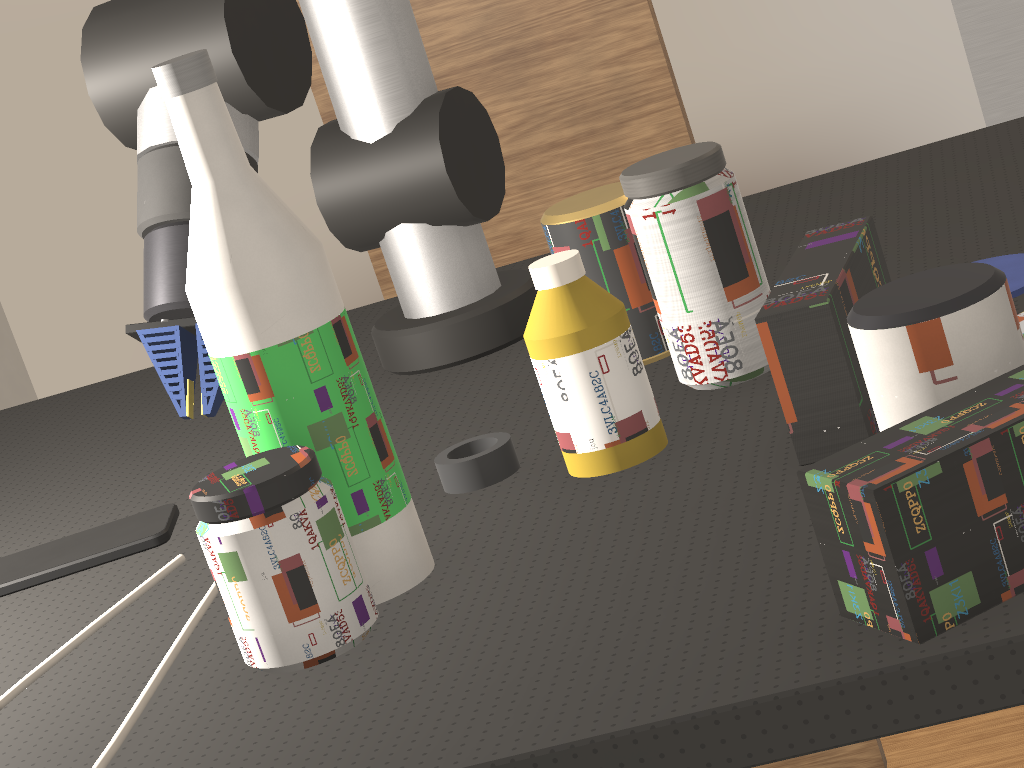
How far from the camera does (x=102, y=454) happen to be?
72.85 inches

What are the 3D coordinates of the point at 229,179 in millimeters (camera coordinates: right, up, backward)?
(-145, 105, -1251)

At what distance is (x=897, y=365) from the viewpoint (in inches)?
42.61

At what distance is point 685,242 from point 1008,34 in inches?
70.25

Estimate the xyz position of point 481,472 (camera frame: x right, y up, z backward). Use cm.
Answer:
(-1.8, -5.2, -142.8)

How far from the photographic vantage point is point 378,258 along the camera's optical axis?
9.347 feet

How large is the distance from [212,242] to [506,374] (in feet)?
1.513

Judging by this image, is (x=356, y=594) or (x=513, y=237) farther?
(x=513, y=237)

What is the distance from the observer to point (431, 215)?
1.741 m

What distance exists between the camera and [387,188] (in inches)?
68.28

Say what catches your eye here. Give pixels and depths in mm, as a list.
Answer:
- bottle (590,371): 1361 mm

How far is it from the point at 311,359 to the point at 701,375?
11.98 inches

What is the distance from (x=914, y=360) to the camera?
1.077 meters

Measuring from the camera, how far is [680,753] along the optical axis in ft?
3.335

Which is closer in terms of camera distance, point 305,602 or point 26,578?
point 305,602

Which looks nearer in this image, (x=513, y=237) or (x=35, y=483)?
(x=35, y=483)

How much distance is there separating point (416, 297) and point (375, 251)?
1.083 m

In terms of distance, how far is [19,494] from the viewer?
1.811 meters
